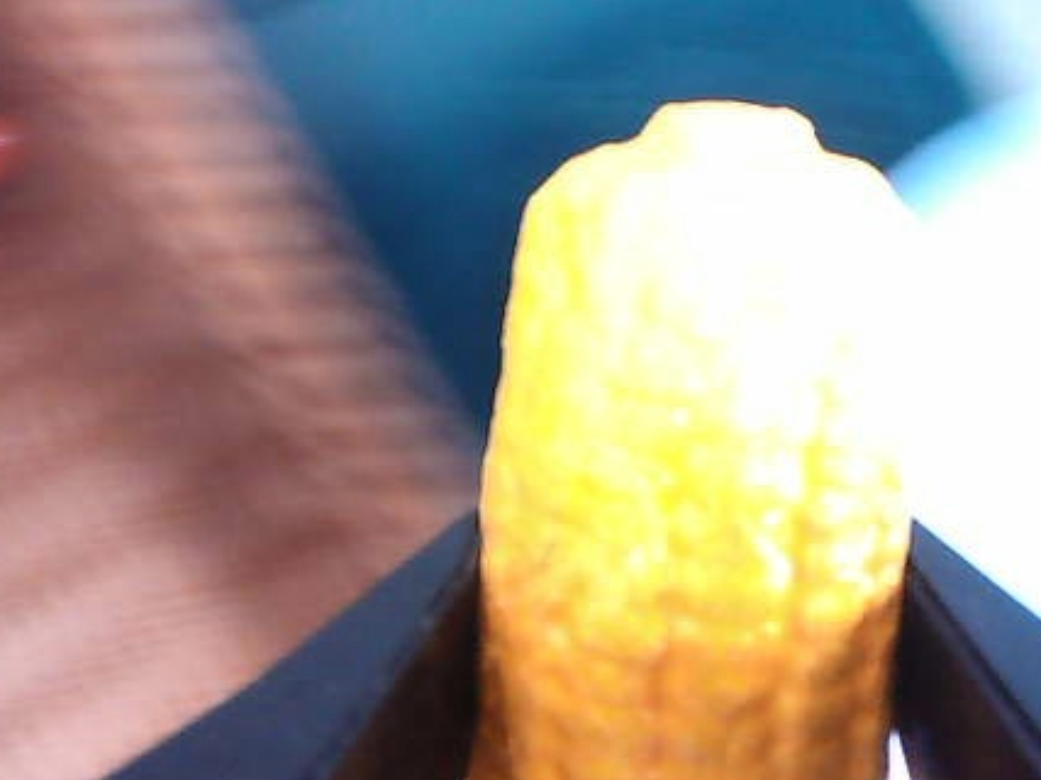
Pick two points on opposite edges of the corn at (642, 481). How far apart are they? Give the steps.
Physical size ~ 3.7 cm
Edge pixels: (483, 468), (910, 503)
Size in the image = sqrt((910 - 483)**2 + (503 - 468)**2) = 428 px
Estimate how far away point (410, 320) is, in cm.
29.3
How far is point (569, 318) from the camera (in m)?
0.091
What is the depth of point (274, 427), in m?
0.236
